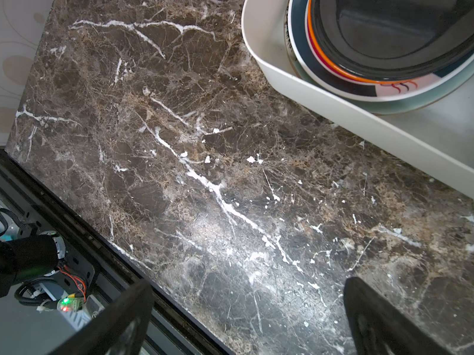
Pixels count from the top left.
The black plate at (388, 40) closer than 10 cm to the fingertips? Reply YES or NO. NO.
Do we move right or left to line up with the white plastic bin at (439, 137)? Should be right.
you need to point at the white plastic bin at (439, 137) - up or down in your camera picture? That's a move up.
Work out how far the white plastic bin at (439, 137) is from the camera's viewpoint. Report lengths in cm. The white plastic bin at (439, 137) sits about 20.0 cm away.
